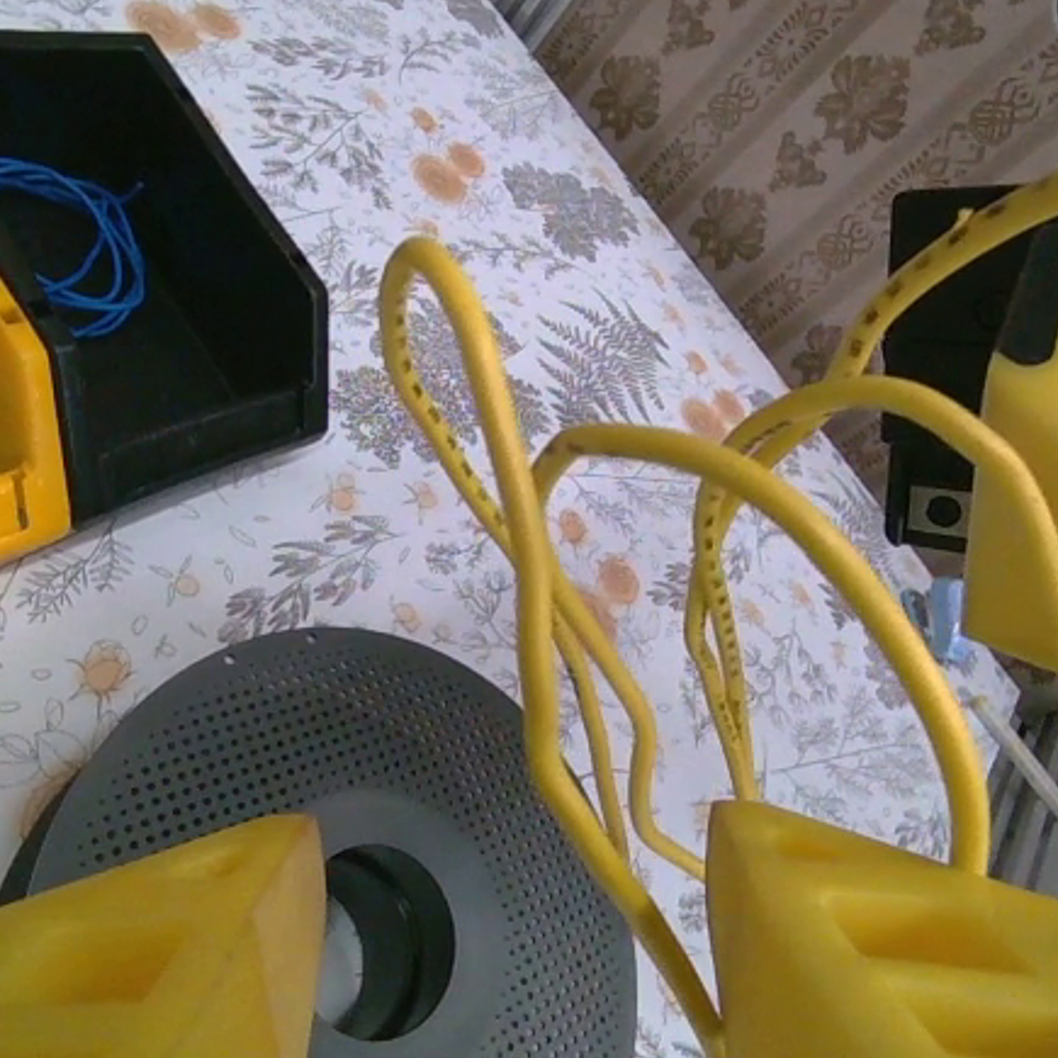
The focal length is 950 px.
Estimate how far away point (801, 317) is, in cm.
76.4
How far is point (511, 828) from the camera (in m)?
0.324
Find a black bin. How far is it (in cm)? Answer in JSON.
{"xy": [207, 383], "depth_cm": 42.4}
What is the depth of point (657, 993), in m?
0.406
